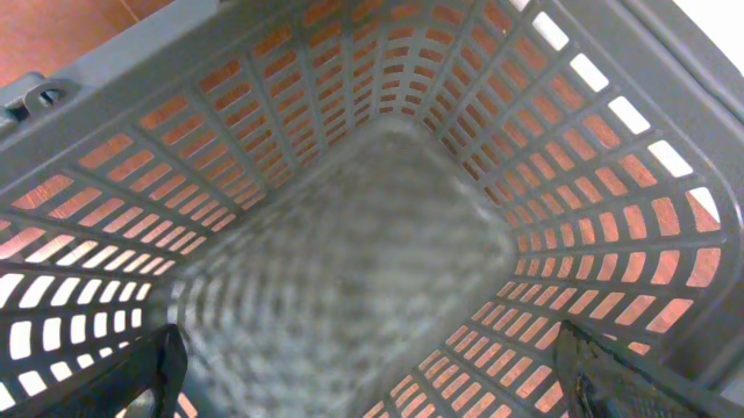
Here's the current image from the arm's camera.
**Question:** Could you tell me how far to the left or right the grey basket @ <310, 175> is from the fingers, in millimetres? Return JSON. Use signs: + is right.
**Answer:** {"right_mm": -69}

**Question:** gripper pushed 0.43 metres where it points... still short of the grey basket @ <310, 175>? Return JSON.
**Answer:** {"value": false}

